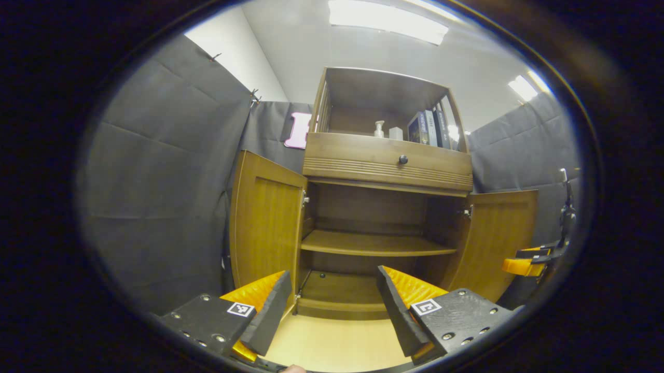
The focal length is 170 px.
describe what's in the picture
A fisheye view of a wooden cabinet with its lower doors open and a few items on its upper shelf, with black and orange gripper jaws in the foreground.
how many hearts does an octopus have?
An octopus has three hearts.
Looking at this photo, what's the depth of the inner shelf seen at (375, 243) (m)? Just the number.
0.574
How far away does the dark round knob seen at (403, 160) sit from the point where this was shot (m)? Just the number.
0.460
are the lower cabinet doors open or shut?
wide open
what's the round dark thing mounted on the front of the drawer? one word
knob
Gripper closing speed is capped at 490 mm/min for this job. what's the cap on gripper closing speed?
490 mm/min
